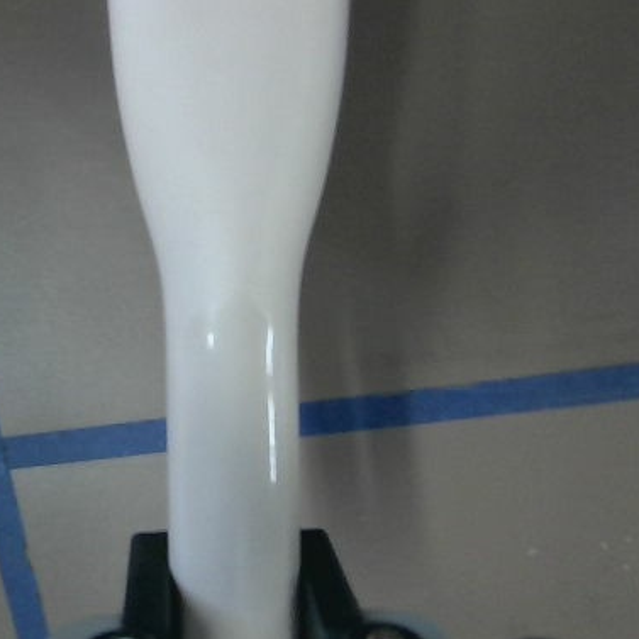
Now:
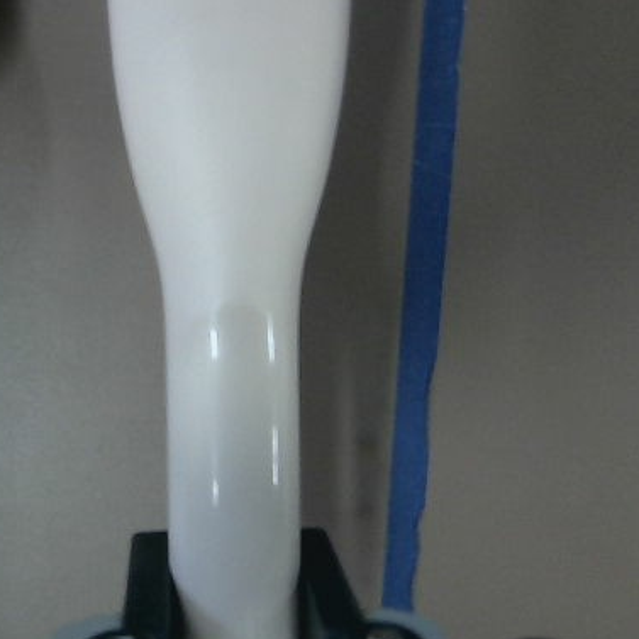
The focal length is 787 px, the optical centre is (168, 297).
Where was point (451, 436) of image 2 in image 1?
out of view
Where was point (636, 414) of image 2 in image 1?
hidden
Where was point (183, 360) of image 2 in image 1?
moved
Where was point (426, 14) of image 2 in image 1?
out of view
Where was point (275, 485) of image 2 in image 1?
moved
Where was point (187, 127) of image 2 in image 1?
moved
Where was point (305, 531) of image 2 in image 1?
on the gripper
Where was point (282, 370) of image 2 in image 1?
moved
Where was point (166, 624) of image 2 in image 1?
on the gripper
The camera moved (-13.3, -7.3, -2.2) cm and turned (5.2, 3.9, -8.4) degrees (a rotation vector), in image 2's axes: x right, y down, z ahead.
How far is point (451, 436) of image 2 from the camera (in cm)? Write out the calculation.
Match in image 1: out of view, so can't triangulate
Estimated depth ≈ 20.7 cm
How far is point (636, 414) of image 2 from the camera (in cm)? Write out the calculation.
Match in image 1: hidden, so can't triangulate
Estimated depth ≈ 20.4 cm
